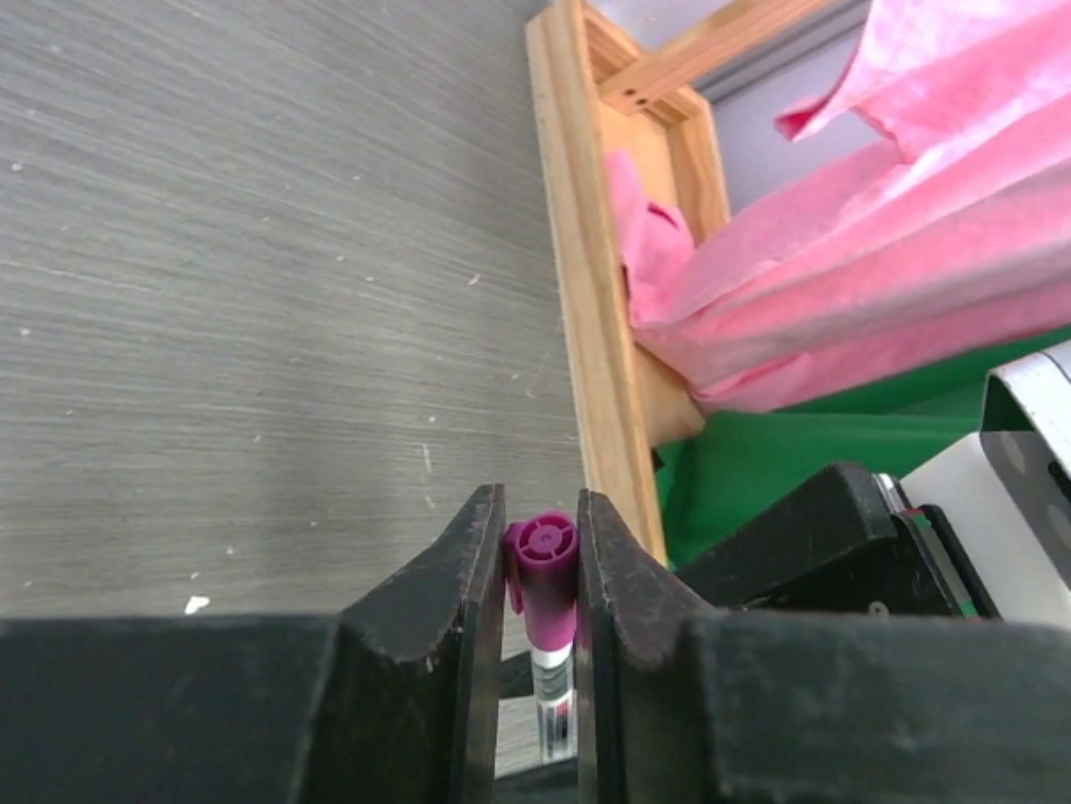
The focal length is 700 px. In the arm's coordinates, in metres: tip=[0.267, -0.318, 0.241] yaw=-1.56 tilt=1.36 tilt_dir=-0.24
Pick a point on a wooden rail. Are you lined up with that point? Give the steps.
Wooden rail: pixel (589, 301)
Going straight down, the gripper lands at: (128, 589)
Error right in the image ≈ 0.265 m
Error up in the image ≈ 0.244 m
Image right, in the arm's axes = (cos(yaw), sin(yaw)) = (cos(-1.56), sin(-1.56)) = (0.011, -1.000)
Image up, in the arm's axes = (-sin(yaw), cos(yaw)) = (1.000, 0.011)
Move = error right × image right + error up × image up = 0.265 × (0.011, -1.000) + 0.244 × (1.000, 0.011) = (0.247, -0.262) m
Target = tip + move = (0.267, -0.318) + (0.247, -0.262) = (0.514, -0.580) m
Distance to move = √(0.247² + (-0.262)²) = 0.360 m
Lined up (within 0.02 m)? 0.360 ≥ 0.02, so no
